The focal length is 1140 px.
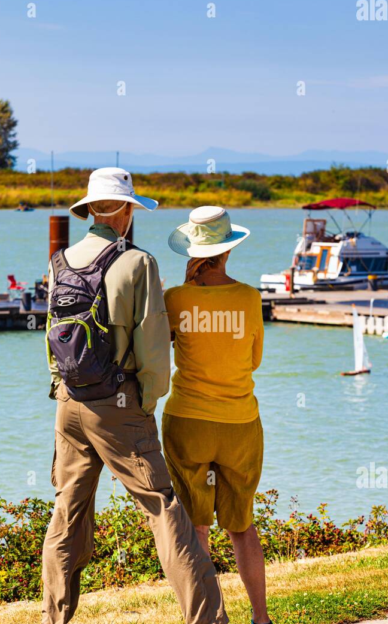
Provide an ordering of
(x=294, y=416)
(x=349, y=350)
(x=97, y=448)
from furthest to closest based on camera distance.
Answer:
1. (x=349, y=350)
2. (x=294, y=416)
3. (x=97, y=448)

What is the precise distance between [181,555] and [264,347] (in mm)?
35488

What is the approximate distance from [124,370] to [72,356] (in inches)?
9.1

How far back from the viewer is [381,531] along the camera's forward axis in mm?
9676

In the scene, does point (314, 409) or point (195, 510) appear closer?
point (195, 510)

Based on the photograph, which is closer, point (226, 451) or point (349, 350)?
point (226, 451)

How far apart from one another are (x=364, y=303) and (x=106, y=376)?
1619 inches

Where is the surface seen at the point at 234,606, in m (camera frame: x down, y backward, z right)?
(1.56, -5.99, 0.21)

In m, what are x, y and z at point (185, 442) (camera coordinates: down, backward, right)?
(0.59, -5.11, -0.04)

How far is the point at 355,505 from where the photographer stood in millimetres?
15977

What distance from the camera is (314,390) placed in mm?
31381

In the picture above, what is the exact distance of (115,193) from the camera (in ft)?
16.7

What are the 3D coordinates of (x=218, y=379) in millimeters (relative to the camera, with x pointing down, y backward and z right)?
(302, -5132, 109)

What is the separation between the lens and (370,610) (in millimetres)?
5662

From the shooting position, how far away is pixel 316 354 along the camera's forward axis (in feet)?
125

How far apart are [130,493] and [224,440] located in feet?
1.60

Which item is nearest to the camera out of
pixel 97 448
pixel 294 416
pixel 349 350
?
pixel 97 448

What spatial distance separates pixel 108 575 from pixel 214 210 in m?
3.36

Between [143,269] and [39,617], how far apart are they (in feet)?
8.35

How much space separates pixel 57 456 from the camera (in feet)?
16.6

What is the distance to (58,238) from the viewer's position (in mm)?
33752

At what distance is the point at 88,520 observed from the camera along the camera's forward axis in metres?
5.12
